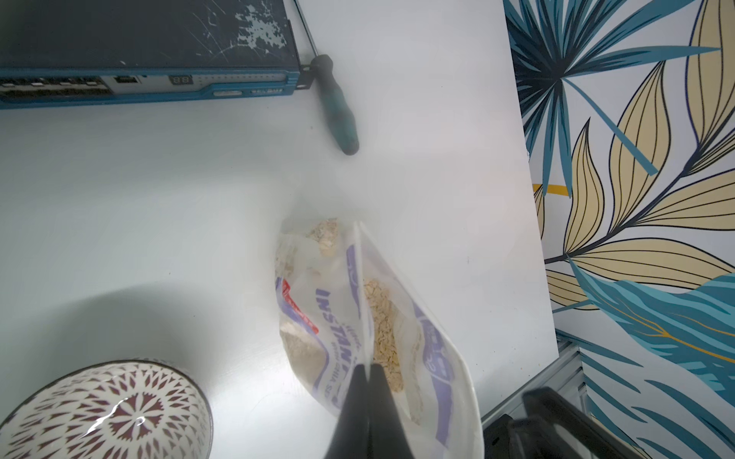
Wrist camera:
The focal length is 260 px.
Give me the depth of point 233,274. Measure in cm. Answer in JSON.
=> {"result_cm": 24.8}
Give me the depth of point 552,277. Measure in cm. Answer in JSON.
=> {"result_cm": 51.6}
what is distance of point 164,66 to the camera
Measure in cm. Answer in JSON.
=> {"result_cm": 19.6}
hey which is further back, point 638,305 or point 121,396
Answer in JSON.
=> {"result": "point 638,305"}
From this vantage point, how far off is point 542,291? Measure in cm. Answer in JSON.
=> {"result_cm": 46.2}
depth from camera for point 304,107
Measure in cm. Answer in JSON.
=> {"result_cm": 28.6}
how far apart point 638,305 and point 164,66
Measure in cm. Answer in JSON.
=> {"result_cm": 66.3}
